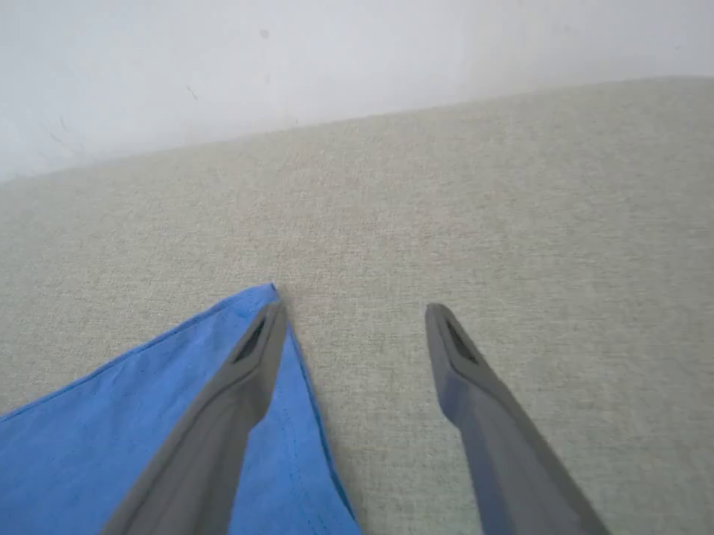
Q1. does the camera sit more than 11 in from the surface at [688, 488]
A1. no

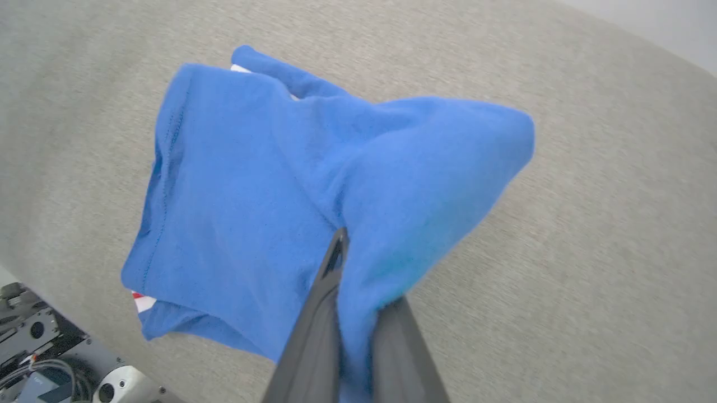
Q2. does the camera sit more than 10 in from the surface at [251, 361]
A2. no

